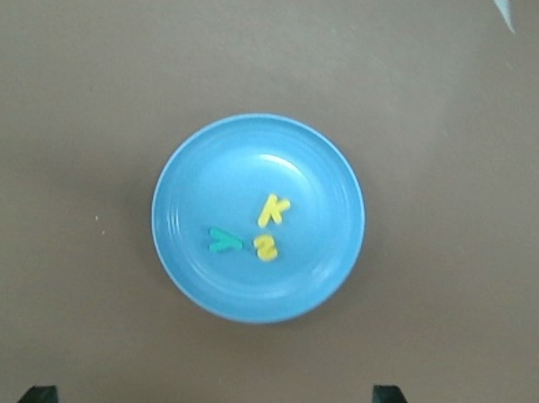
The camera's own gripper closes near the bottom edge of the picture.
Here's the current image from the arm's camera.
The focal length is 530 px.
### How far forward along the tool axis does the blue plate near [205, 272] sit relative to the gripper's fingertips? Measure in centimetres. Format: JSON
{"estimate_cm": 34.9}

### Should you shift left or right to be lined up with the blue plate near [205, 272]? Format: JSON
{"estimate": "left"}

